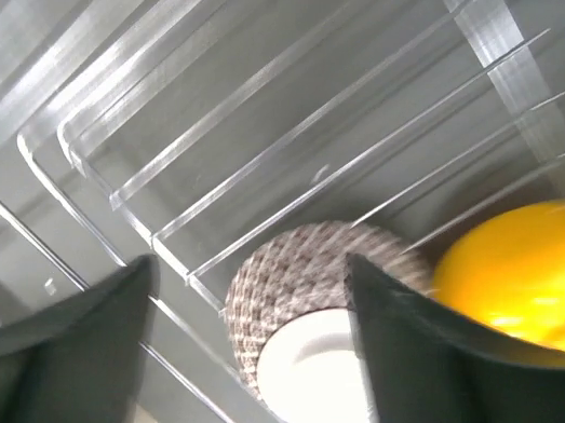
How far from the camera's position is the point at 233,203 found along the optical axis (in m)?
0.251

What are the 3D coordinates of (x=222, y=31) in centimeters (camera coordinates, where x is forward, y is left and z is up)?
(21.7, 3.2, 9.4)

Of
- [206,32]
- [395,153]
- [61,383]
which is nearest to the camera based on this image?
[61,383]

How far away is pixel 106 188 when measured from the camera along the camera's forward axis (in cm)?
24.6

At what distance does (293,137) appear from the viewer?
238mm

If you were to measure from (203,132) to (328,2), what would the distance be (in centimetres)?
9.4

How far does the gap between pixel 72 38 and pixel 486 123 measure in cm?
22.8

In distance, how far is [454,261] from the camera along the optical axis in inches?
9.00

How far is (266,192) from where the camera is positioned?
0.248m

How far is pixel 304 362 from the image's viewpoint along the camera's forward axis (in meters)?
0.191

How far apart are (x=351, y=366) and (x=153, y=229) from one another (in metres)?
0.140

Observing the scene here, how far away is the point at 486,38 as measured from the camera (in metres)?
0.221

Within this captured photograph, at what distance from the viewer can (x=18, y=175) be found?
242 millimetres

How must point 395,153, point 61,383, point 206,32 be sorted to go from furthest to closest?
point 395,153, point 206,32, point 61,383

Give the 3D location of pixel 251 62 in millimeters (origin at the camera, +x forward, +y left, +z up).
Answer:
(223, 17, 80)

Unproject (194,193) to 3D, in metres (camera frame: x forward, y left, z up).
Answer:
(0.248, 0.052, 0.011)

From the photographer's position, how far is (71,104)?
22.8 centimetres

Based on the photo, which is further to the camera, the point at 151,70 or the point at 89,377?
the point at 151,70

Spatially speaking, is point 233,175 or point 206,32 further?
point 233,175

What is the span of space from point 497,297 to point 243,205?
0.141 m

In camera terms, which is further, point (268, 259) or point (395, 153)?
point (395, 153)

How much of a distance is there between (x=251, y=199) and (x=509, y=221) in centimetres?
13.8

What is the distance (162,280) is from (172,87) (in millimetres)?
120
